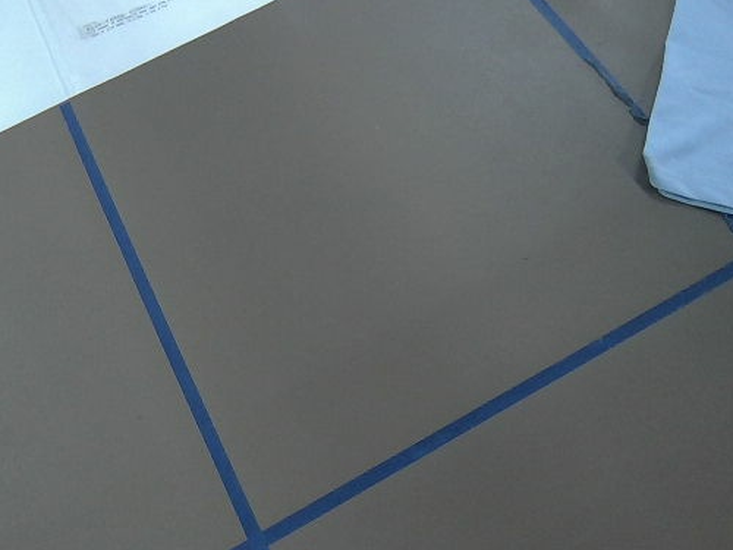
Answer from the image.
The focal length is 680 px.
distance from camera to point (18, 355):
20 inches
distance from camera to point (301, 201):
21 inches
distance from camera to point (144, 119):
23 inches
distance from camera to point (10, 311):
20 inches
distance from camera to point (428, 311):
20 inches
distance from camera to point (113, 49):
29 inches
